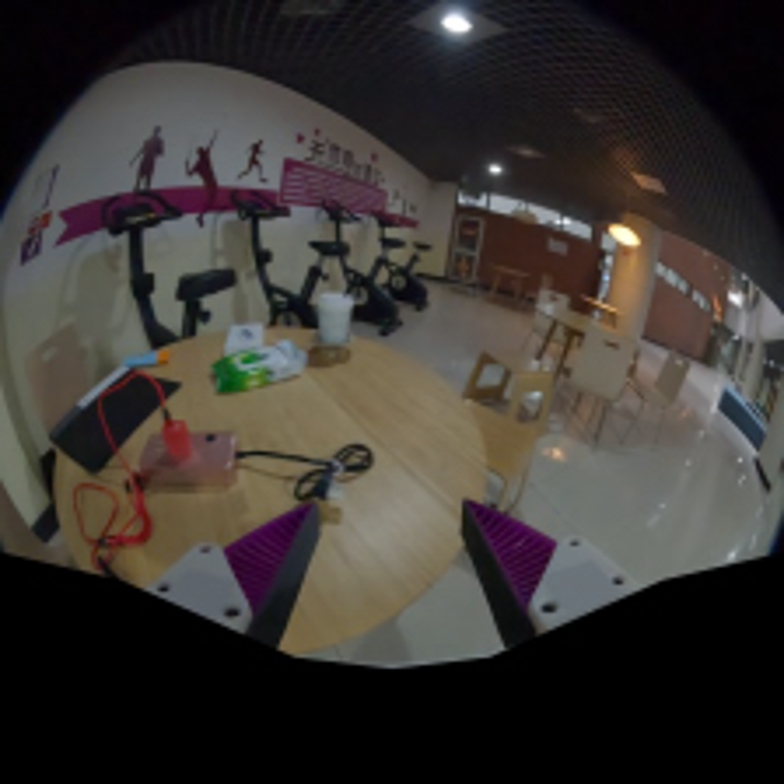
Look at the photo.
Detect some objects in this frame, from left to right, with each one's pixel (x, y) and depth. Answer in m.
- red plug: [176, 439], 0.332 m
- pink power bank: [211, 463], 0.352 m
- green wet wipes pack: [236, 372], 0.575 m
- black exercise bike: [295, 309], 2.121 m
- white cup: [334, 313], 0.704 m
- black cable: [355, 460], 0.440 m
- black exercise bike: [372, 306], 3.289 m
- black exercise bike: [404, 285], 4.441 m
- beige chair: [505, 421], 1.292 m
- beige chair: [540, 327], 2.972 m
- beige chair: [603, 362], 1.562 m

